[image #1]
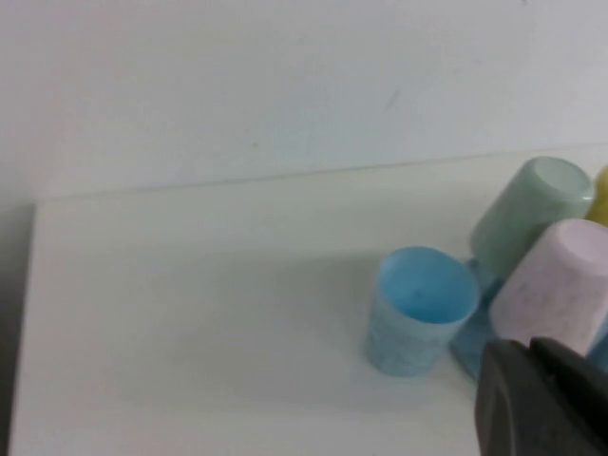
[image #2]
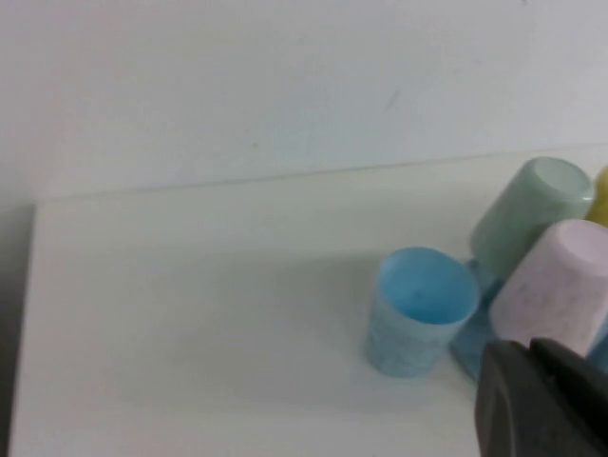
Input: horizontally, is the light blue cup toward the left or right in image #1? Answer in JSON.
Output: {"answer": "right"}
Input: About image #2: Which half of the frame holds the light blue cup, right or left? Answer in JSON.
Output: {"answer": "right"}
